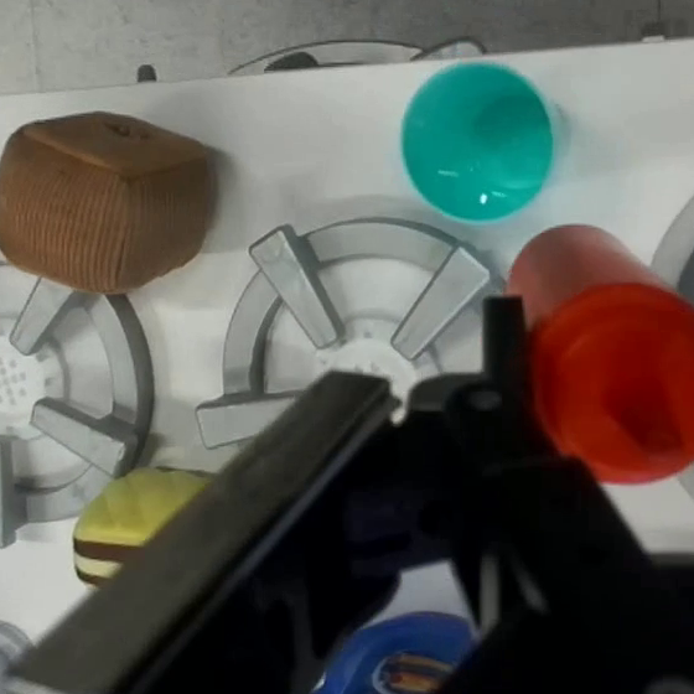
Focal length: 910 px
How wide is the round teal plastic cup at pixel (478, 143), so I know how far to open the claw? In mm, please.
Probably around 51 millimetres.
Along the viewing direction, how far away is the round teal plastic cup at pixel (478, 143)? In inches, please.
The round teal plastic cup at pixel (478, 143) sits about 11.3 inches away.
